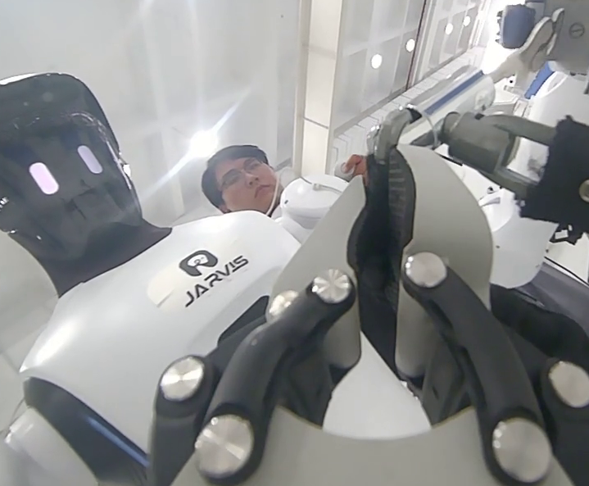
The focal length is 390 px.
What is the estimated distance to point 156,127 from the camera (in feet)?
13.690

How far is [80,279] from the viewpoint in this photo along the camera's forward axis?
1.702ft

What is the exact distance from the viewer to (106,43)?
3.528m

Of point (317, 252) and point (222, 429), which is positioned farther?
point (317, 252)

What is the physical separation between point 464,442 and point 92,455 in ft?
1.353

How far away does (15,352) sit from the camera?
13.900 ft

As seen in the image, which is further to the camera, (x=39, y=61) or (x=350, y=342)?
(x=39, y=61)

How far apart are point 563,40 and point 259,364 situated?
0.189 meters

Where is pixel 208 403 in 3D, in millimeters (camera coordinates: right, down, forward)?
(-14, 28, 76)

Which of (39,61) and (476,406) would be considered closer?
(476,406)

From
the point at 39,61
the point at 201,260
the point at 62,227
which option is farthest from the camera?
the point at 39,61

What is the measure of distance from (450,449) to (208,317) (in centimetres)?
34.3

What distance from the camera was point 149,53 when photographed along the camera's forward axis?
12.402 ft

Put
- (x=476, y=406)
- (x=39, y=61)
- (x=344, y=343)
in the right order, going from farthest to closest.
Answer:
(x=39, y=61) > (x=344, y=343) > (x=476, y=406)

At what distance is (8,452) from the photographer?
38.2cm

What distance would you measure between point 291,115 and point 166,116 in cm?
166.6

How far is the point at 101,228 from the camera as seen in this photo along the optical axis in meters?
0.533

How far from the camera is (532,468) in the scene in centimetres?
5.3

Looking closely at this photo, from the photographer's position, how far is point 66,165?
1.641ft

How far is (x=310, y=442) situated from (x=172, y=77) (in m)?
4.468

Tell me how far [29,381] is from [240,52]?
451.1 centimetres

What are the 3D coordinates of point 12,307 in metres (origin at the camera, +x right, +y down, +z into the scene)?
(-2.485, 0.563, 4.038)

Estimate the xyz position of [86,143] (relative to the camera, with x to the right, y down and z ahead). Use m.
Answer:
(-0.251, -0.122, 0.516)
